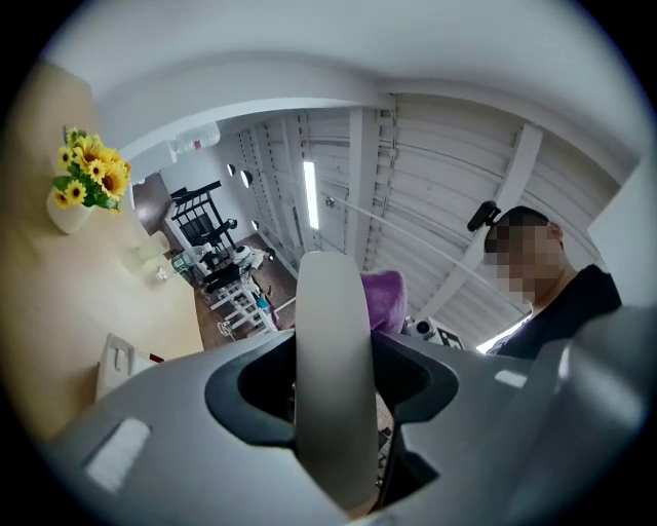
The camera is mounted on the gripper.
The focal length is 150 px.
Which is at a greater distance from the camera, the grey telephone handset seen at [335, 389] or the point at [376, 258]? point at [376, 258]
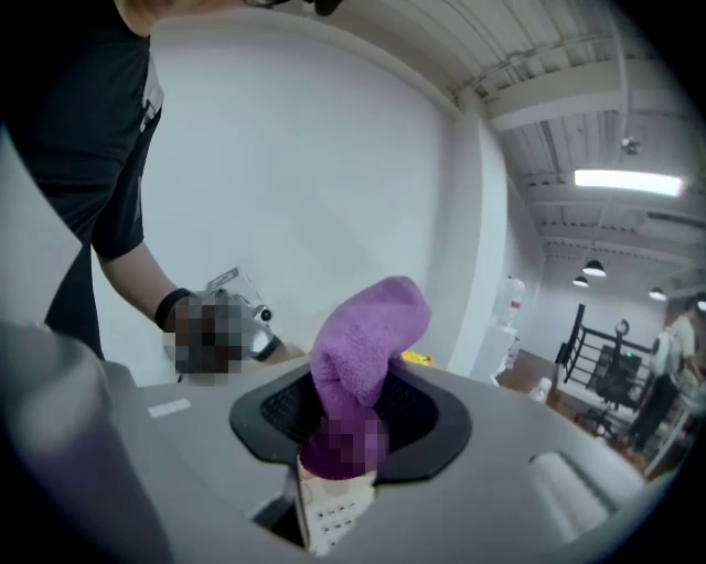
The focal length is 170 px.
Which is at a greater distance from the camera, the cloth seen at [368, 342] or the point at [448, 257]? point at [448, 257]
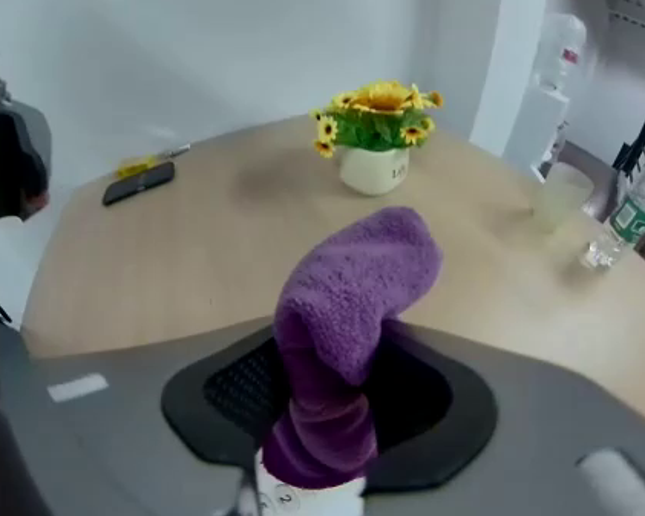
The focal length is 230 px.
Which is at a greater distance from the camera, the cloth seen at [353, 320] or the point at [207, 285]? point at [207, 285]
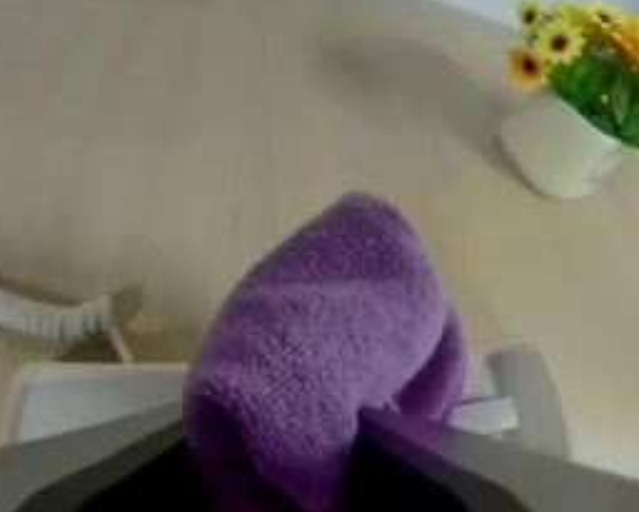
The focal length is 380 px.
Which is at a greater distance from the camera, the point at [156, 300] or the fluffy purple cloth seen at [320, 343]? point at [156, 300]
